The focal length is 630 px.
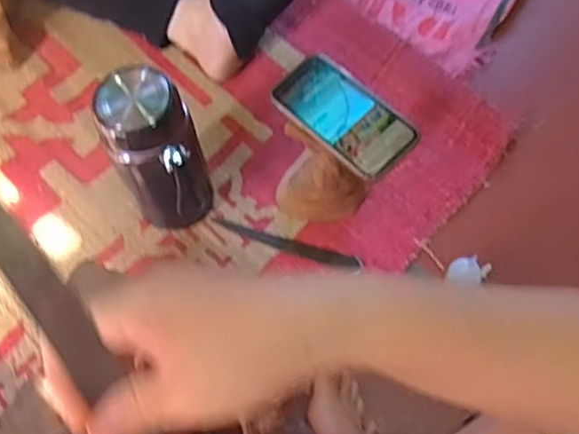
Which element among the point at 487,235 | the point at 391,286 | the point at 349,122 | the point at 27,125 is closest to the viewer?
the point at 391,286

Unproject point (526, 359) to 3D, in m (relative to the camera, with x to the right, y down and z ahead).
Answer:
(0.101, 0.061, 0.268)

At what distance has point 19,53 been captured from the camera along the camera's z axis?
937mm

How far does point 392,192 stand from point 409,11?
28.8 cm

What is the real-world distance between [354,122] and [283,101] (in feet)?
0.248

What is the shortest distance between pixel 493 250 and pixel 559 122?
20.0 cm

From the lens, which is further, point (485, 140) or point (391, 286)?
point (485, 140)

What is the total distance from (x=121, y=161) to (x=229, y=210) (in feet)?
0.579

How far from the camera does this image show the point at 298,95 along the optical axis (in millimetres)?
651

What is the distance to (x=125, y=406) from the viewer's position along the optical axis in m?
0.261

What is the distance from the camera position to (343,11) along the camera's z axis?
35.96 inches

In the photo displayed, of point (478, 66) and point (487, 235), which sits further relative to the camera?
point (478, 66)

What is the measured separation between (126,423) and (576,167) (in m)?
0.711

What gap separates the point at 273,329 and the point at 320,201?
0.526 m

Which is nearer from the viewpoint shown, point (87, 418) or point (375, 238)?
point (87, 418)

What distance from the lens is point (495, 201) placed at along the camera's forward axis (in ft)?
2.589

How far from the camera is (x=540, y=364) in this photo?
271mm

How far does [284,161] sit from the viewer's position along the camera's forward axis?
829mm

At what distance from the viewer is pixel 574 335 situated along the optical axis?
27.6 cm

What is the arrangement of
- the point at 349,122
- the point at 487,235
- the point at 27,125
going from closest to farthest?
the point at 349,122, the point at 487,235, the point at 27,125

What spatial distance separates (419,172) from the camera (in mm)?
811

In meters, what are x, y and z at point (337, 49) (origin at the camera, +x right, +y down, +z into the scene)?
(0.067, -0.235, 0.899)

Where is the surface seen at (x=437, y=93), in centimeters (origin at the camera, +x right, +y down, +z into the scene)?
(19.4, -16.2, 84.1)
